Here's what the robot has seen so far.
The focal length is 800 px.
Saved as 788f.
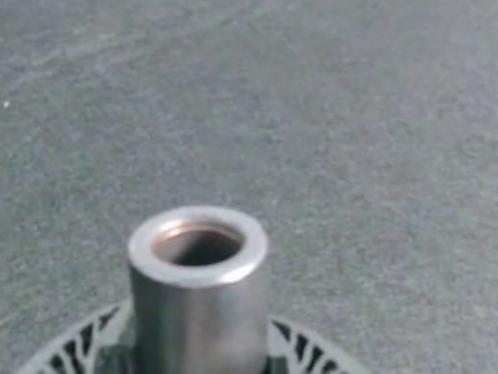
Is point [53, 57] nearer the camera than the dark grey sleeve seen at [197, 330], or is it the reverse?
The dark grey sleeve seen at [197, 330].
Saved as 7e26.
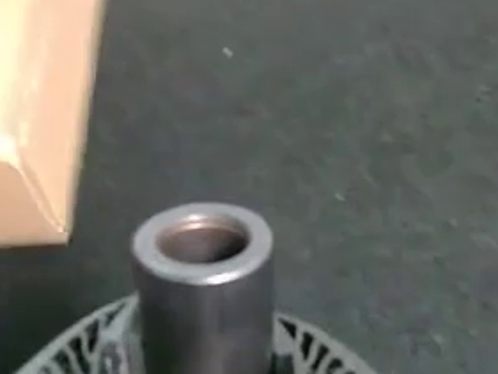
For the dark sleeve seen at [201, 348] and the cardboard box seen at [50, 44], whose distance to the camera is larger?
The cardboard box.
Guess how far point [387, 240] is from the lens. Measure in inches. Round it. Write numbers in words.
Nine inches.
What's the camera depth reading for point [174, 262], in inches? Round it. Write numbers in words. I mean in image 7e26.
Five inches.
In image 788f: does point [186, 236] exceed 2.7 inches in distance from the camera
Yes.
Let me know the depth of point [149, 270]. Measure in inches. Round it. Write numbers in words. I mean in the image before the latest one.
Five inches.
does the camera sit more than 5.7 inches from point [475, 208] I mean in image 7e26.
Yes.
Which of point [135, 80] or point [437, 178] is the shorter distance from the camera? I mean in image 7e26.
Point [437, 178].
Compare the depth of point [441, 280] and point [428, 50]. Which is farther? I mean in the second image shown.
Point [428, 50].
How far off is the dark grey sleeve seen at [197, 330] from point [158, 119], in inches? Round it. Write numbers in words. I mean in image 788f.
Seven inches.
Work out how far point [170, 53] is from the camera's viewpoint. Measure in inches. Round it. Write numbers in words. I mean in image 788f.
Twelve inches.
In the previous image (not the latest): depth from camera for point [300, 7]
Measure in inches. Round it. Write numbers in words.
Fourteen inches.
